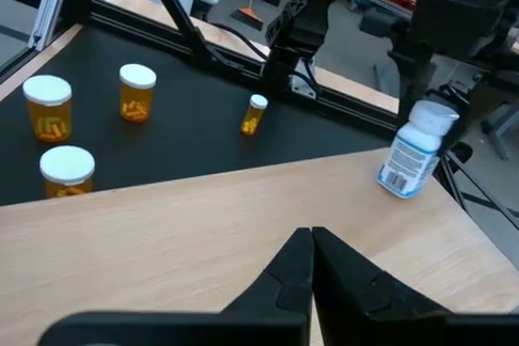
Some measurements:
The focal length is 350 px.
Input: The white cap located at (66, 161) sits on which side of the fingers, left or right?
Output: left
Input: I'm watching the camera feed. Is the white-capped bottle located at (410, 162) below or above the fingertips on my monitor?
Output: above
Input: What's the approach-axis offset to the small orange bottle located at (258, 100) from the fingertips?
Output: 431 mm
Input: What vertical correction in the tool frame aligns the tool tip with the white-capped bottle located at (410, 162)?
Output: 37 mm down
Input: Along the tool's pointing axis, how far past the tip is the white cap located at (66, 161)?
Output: 221 mm
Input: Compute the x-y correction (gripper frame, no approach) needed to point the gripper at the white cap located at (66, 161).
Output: 212 mm left, 42 mm down
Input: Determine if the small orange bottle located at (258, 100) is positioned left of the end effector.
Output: yes
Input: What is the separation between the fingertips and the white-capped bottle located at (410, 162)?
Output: 233 mm
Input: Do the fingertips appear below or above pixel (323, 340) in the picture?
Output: above
